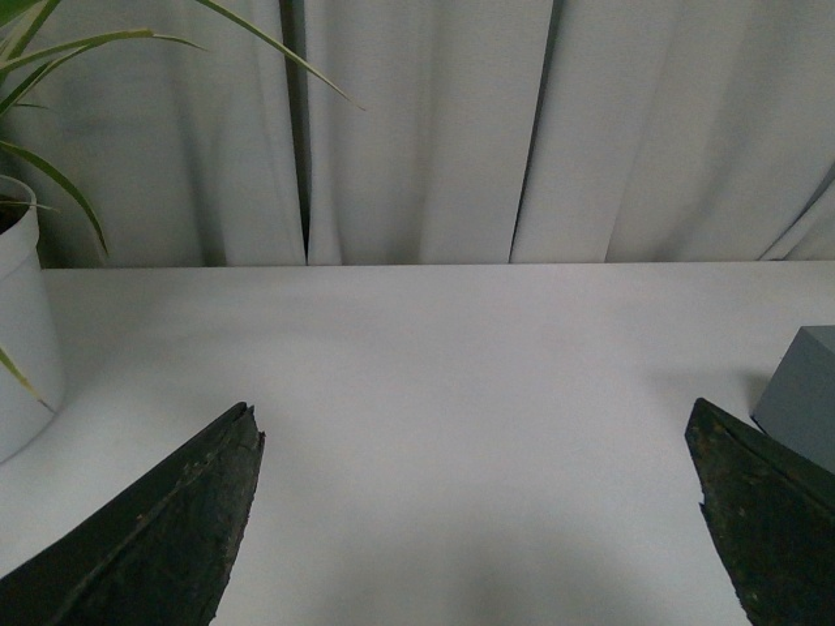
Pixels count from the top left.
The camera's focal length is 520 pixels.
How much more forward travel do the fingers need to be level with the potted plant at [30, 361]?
approximately 17.7 cm
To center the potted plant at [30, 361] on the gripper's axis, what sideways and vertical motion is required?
left: 24.2 cm, then down: 10.9 cm
